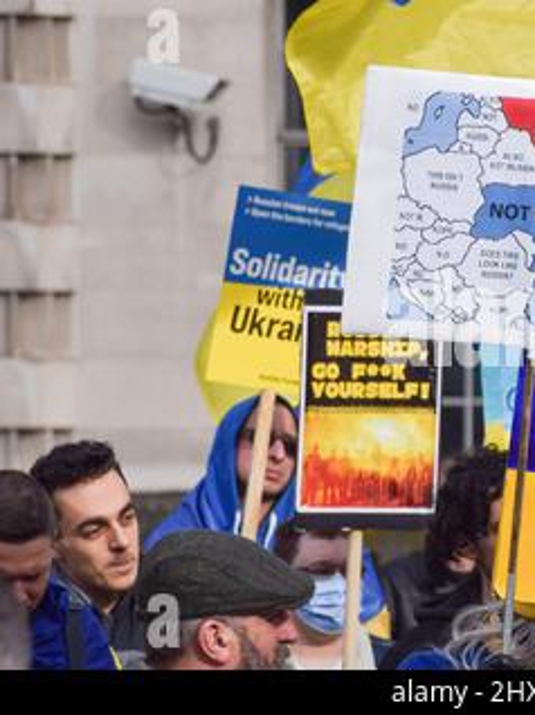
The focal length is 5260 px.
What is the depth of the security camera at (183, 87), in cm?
2142.2
